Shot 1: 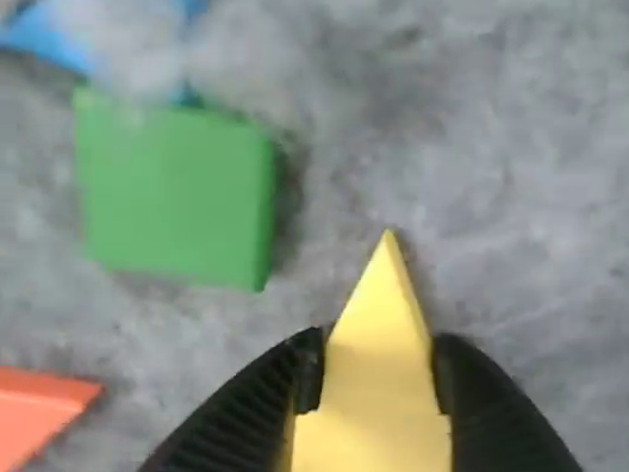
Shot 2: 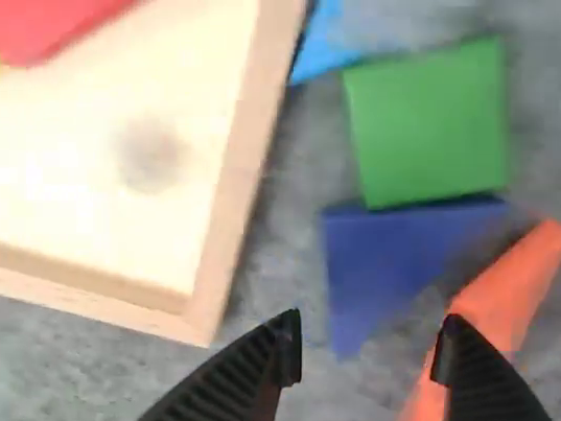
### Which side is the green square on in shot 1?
left

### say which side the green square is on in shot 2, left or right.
right

